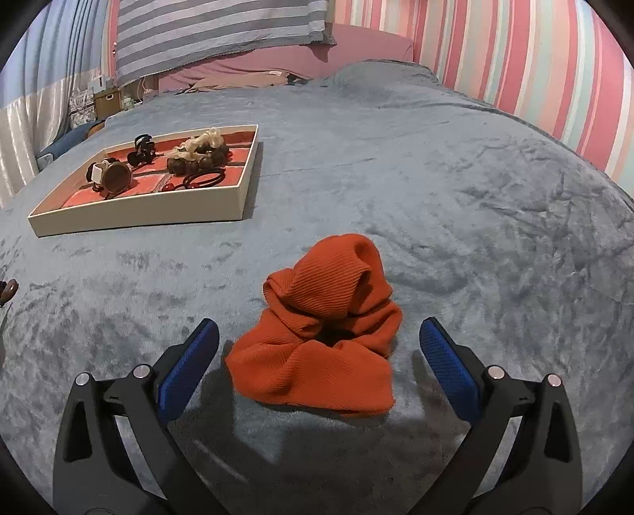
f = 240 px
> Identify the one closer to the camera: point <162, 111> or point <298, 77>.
point <162, 111>
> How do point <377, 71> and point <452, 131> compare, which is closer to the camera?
point <452, 131>
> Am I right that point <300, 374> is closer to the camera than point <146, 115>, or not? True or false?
true
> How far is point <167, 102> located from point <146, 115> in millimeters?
272 mm
